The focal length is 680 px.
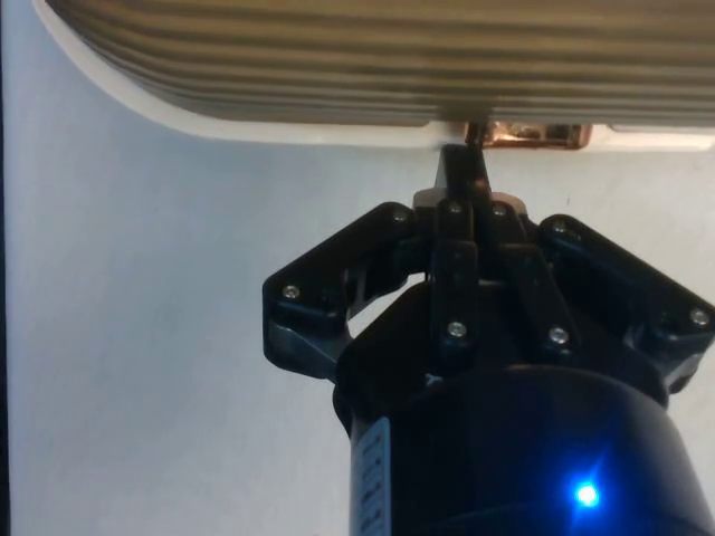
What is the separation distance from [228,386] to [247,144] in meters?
0.169

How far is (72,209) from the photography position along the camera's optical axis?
0.412 m

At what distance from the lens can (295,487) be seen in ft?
1.643

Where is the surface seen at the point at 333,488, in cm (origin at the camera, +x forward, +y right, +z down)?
(50.2, -1.9, 15.4)

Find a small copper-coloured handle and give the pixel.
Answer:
[534,135]

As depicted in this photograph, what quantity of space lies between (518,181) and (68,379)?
322mm

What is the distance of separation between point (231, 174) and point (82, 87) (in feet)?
0.306

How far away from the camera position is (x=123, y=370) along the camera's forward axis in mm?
459

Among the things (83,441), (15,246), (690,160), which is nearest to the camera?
(690,160)

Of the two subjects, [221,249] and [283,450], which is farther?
[283,450]

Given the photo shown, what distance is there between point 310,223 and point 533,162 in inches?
5.37

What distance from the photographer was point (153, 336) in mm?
448

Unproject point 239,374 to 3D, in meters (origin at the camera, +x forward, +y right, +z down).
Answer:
(0.460, -0.081, 0.064)

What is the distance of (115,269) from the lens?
42.8 cm

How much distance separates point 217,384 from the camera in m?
0.463

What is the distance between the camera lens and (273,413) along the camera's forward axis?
0.473 meters

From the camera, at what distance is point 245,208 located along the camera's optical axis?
409 millimetres
